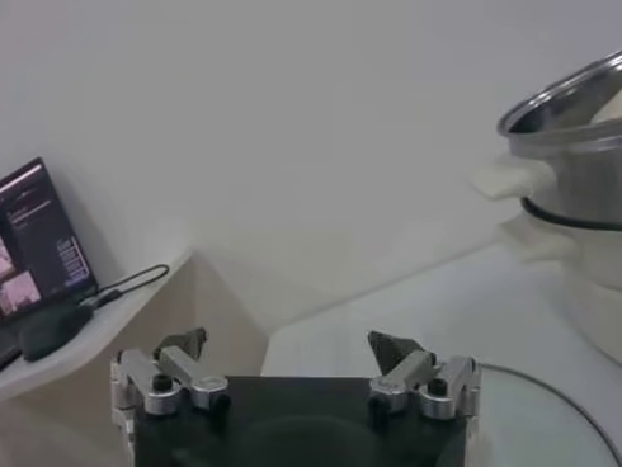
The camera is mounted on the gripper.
Length of the handle @ <514, 177> (longest side)? In mm, please. No need to be exact. Reply in plain English. It measures roughly 63mm.
Which is the far one, the laptop or the handle @ <514, 177>? Reply in plain English. The more distant is the laptop.
